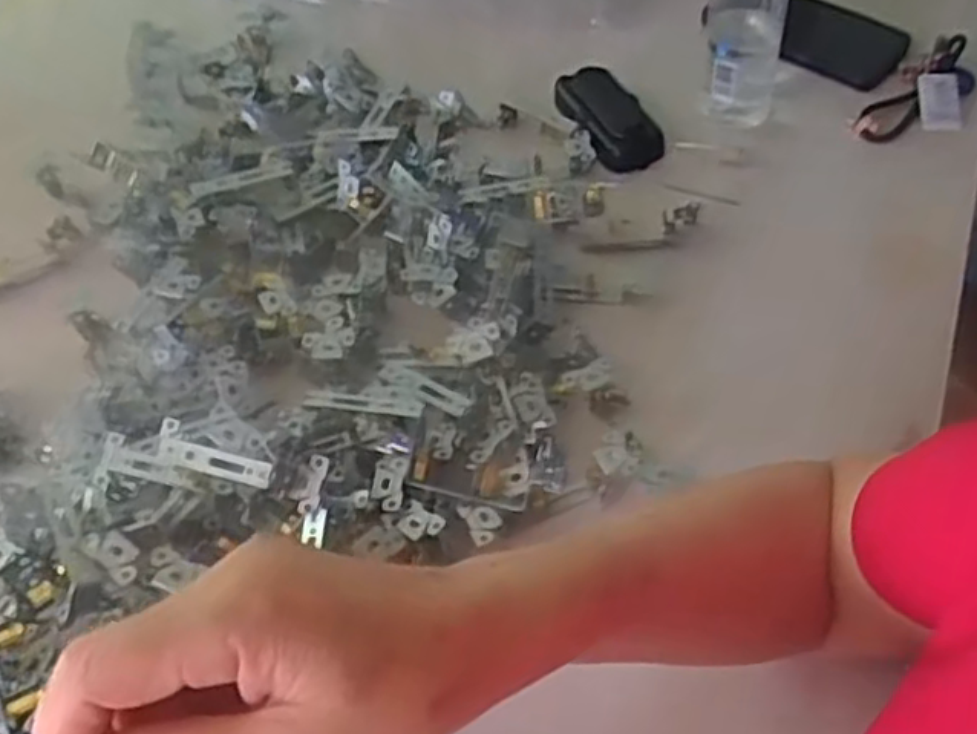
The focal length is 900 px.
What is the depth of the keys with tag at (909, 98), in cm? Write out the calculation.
Edges: (856, 135), (967, 39)
True size ≈ 11.5 cm
Apparent size = √((967 - 856)² + (135 - 39)²) = 147 px
Distance from the camera = focal length · true size / apparent size = 900 · 11.5 / 147 = 70.4 cm
